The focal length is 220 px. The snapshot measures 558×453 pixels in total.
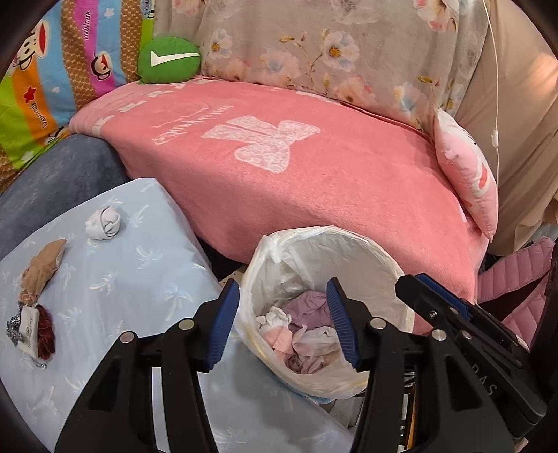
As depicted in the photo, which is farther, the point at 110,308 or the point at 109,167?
the point at 109,167

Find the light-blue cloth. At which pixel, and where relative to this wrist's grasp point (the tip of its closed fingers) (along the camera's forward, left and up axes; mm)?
(115, 286), offset (94, 236, -47)

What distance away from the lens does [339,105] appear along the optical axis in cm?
74.8

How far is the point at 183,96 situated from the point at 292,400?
0.894 metres

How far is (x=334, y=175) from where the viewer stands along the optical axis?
407mm

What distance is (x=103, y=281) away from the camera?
223 mm

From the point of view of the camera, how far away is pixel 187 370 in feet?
0.176

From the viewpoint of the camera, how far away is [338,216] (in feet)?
1.119

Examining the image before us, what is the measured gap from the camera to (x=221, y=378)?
185mm

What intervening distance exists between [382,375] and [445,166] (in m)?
0.637

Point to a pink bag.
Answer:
(516, 279)

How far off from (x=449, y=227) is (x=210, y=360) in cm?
50.3

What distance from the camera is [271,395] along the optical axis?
0.182 meters

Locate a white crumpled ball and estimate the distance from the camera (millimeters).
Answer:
(104, 222), 248 millimeters

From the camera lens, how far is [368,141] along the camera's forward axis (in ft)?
1.804

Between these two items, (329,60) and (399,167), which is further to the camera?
(329,60)

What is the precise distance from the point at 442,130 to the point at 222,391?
823 millimetres

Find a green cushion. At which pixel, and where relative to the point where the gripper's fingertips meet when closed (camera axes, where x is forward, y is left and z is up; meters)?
[169, 59], offset (0.581, 0.575, 0.883)

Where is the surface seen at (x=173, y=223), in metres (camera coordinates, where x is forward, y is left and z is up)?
(0.320, 0.181, 0.008)

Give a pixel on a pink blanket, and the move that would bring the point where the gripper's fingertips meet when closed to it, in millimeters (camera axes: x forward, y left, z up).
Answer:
(314,167), offset (282, -61, 155)

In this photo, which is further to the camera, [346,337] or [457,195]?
[457,195]

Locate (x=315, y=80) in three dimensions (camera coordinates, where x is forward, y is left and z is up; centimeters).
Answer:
(75.7, -13.4, 63.5)

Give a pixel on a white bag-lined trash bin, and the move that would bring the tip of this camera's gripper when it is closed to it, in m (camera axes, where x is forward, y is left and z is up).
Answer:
[384, 258], offset (0.191, -0.164, -0.015)
